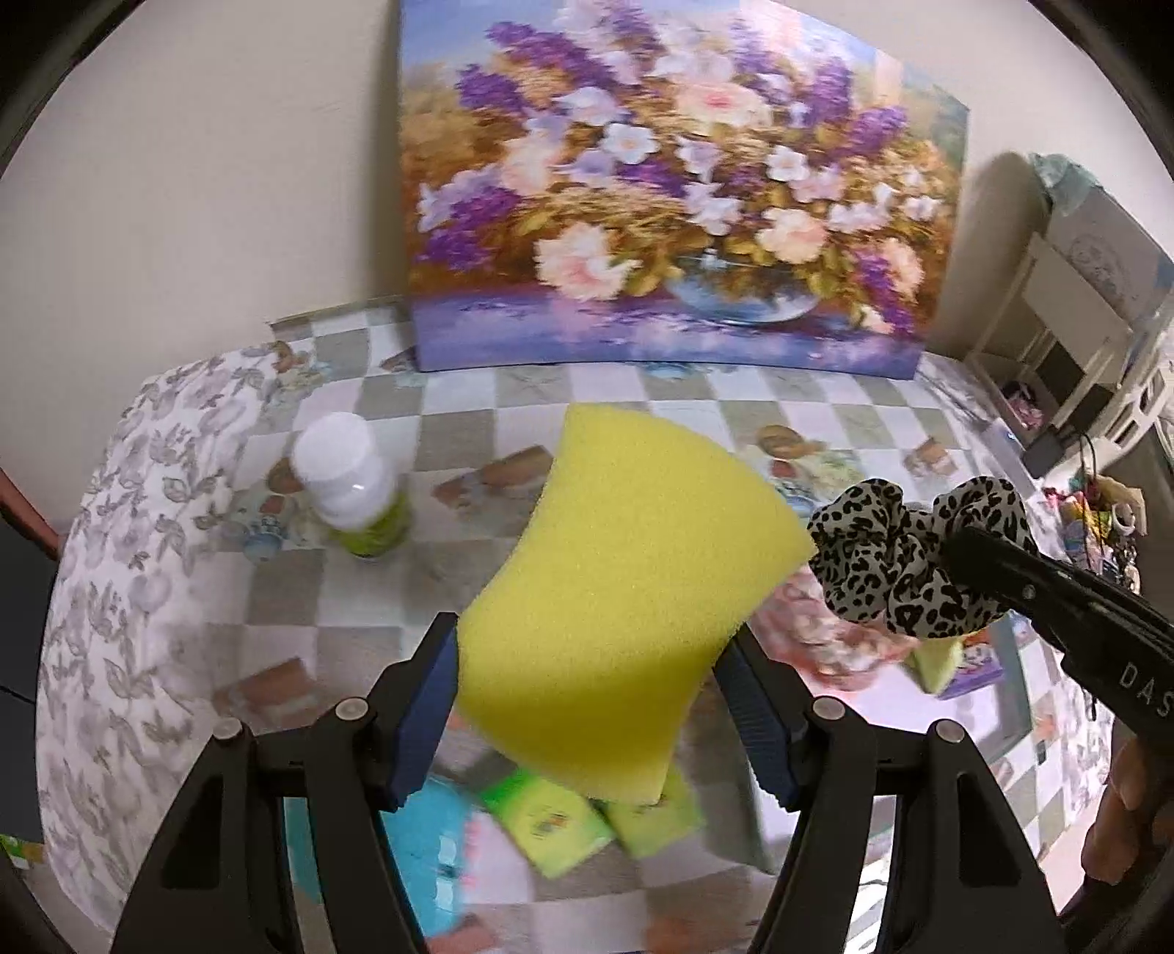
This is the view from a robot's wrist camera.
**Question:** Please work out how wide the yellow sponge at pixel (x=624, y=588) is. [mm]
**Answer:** About 57 millimeters

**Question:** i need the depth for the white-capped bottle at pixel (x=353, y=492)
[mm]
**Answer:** About 229 millimeters

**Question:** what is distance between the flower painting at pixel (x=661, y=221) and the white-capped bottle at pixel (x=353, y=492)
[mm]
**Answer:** About 320 millimeters

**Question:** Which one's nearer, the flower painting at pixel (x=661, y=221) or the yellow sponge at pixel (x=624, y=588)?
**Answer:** The yellow sponge

